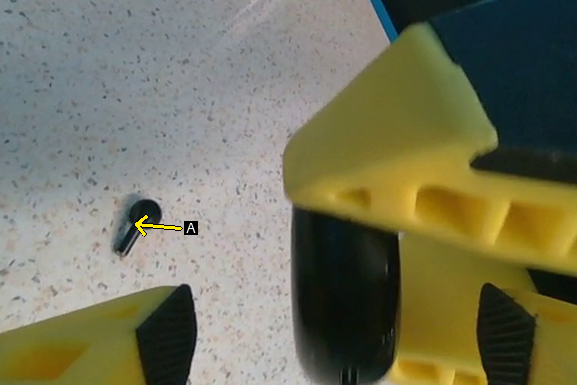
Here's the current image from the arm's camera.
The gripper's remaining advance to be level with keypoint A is 12.8 cm.
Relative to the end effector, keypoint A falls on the left.
